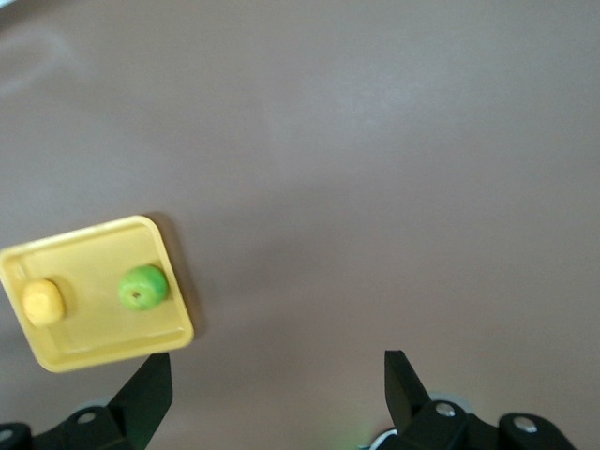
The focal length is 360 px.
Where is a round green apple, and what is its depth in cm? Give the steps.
Location: (142, 286)
Edge pixels: (120, 299), (165, 277)
Size in pixels = √((165 - 120)² + (299 - 277)²) = 50 px
Real size ≈ 8.3 cm
Depth = focal length · real size / size in pixels = 360 · 8.3 / 50 = 59.8 cm
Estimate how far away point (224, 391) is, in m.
0.743
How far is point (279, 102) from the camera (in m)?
0.607
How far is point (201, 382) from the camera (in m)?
0.743
